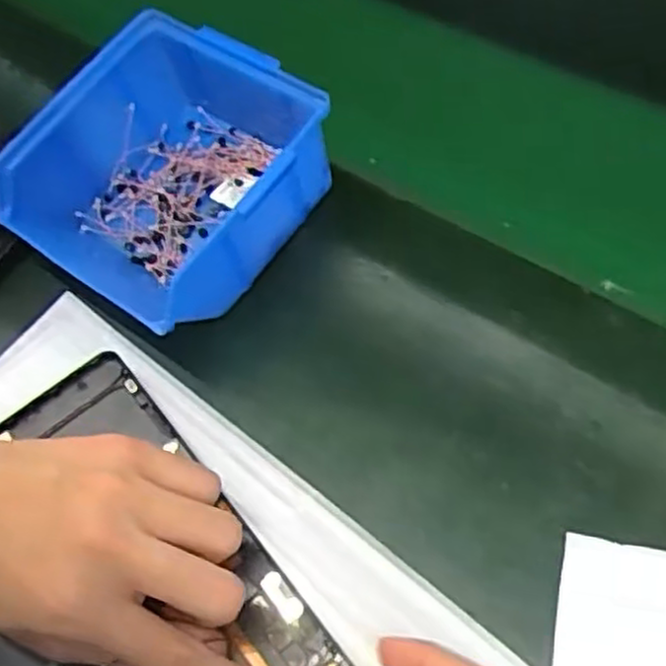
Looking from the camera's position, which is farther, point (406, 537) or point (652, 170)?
point (652, 170)

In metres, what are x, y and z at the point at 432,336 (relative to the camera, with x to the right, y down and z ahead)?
(0.048, 0.002, 0.360)

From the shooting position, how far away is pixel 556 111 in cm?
42.9

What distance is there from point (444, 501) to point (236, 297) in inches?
5.51

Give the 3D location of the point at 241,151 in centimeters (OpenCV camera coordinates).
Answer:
(-5.0, -10.0, 41.2)

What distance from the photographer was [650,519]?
1.019ft

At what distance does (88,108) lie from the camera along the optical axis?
15.29 inches

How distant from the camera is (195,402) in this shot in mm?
357

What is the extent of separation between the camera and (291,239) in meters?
0.389

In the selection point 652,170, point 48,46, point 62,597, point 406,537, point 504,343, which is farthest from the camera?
point 48,46

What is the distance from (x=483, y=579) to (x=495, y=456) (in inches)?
2.11

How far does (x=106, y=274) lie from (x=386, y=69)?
0.217m

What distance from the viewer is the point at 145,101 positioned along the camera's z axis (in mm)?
409

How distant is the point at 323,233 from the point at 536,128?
14.0cm

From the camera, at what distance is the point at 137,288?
38.6 centimetres

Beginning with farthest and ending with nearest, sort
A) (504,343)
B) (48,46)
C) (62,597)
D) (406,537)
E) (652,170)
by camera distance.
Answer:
1. (48,46)
2. (652,170)
3. (504,343)
4. (406,537)
5. (62,597)

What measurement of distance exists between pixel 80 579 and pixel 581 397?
21.9 cm

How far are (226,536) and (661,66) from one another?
19.59 inches

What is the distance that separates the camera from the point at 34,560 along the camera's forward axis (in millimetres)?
253

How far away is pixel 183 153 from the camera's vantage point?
1.371 ft

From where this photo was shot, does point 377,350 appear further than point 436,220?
No

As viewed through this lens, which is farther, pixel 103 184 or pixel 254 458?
pixel 103 184

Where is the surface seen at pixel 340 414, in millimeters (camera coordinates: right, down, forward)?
(4, 38, 347)
